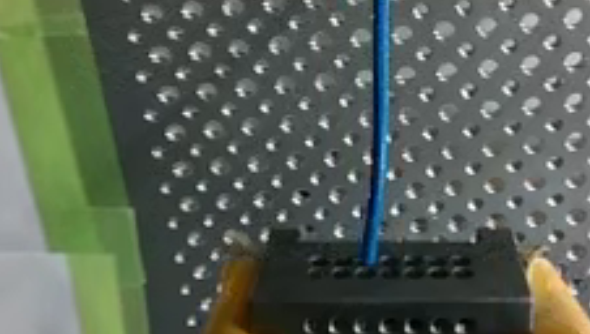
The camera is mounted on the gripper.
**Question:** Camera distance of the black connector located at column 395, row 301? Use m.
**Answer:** It's about 0.116 metres away.

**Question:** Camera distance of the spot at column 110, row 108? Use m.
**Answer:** It's about 0.413 metres away.

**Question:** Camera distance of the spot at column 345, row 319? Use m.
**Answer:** It's about 0.118 metres away.

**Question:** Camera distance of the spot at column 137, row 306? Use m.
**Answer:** It's about 0.451 metres away.

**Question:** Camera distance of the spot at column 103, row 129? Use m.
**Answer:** It's about 0.417 metres away.

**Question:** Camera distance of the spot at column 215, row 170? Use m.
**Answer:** It's about 0.415 metres away.

